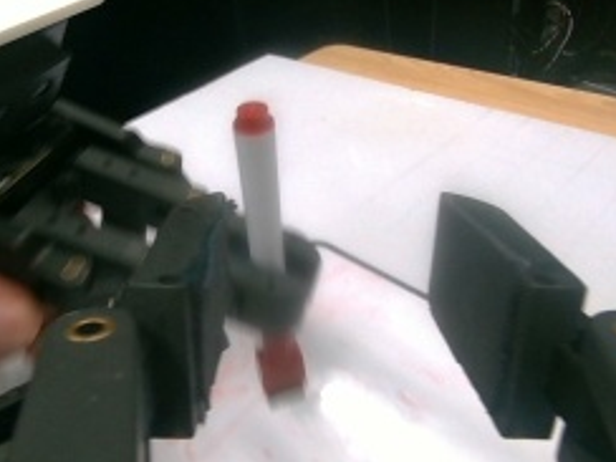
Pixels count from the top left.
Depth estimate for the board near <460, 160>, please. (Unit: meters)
0.386 meters or so.
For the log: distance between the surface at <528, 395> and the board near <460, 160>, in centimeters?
Around 32.4 centimeters.
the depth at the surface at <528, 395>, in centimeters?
It's roughly 7.9 centimeters from the lens.
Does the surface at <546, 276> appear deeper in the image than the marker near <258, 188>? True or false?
false
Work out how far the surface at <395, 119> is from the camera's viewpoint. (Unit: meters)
Roughly 0.446 meters from the viewpoint.
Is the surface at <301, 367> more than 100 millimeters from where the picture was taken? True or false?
true
